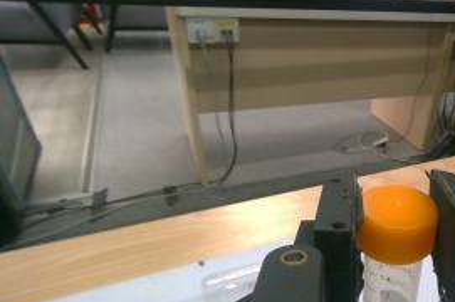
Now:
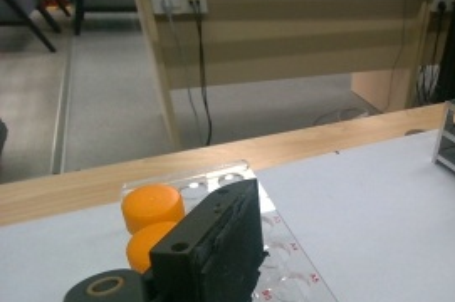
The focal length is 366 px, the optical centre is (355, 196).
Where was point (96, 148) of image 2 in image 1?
[124, 166]
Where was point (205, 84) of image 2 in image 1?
[233, 109]
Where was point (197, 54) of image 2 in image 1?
[227, 80]
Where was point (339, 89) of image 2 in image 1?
[360, 112]
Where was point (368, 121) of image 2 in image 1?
[407, 172]
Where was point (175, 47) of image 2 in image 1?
[206, 74]
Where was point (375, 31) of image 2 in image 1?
[399, 59]
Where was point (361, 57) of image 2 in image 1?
[385, 85]
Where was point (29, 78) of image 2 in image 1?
[63, 94]
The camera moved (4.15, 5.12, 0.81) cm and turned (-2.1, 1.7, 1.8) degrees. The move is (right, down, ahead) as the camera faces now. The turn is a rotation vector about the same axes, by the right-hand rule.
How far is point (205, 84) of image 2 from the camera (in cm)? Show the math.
Same point in image 1: (233, 109)
Lens distortion: small
Corrected for the turn = (233, 109) rotated by (2.1, -1.7, -1.8) degrees = (217, 98)
Parallax in y = 98 - 84 = 14 px
Pixels from centre = 98 - 196 = -98 px
Depth = (focal length * move down - pixels from centre * move ahead) / parallax = (366 * 5.12 - (-98) * 0.81) / 14 = (1873.92 - (-79.38)) / 14 = 1953.3 / 14 = 139.5 cm
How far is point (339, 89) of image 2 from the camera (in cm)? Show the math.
Same point in image 1: (360, 112)
Lens distortion: small
Corrected for the turn = (360, 112) rotated by (2.1, -1.7, -1.8) degrees = (346, 98)
Parallax in y = 98 - 89 = 9 px, too small to triangulate
Depth by eye: about 239.5 cm
